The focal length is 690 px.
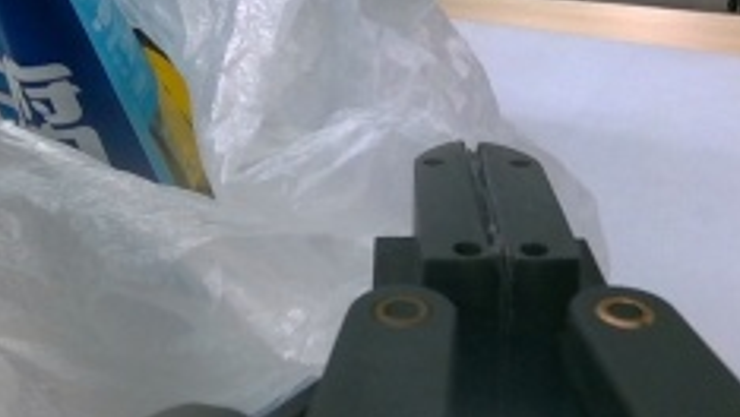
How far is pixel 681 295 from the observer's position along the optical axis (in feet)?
0.846

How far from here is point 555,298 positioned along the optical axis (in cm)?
8.0

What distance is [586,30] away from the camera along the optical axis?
469 millimetres

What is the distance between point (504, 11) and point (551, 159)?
0.233 m

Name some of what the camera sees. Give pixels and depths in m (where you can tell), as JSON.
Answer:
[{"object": "film", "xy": [264, 17]}, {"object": "pouch", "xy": [11, 1], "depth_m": 0.171}]

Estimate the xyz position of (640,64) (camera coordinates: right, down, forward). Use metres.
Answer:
(0.156, -0.083, 0.384)

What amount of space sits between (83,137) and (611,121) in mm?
260

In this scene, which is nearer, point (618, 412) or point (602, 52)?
point (618, 412)

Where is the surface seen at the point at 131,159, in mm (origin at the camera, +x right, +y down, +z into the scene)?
(-64, -14, 189)

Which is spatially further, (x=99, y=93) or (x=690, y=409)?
(x=99, y=93)

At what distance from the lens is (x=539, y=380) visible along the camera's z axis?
8.3cm

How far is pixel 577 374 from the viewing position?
69mm

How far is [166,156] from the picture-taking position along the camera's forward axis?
18.9 cm

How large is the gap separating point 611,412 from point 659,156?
288 mm

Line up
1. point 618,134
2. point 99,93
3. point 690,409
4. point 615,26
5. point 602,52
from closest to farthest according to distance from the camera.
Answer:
point 690,409, point 99,93, point 618,134, point 602,52, point 615,26

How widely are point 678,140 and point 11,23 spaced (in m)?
0.283

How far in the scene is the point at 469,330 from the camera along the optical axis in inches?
3.26

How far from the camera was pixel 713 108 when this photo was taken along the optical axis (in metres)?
0.333
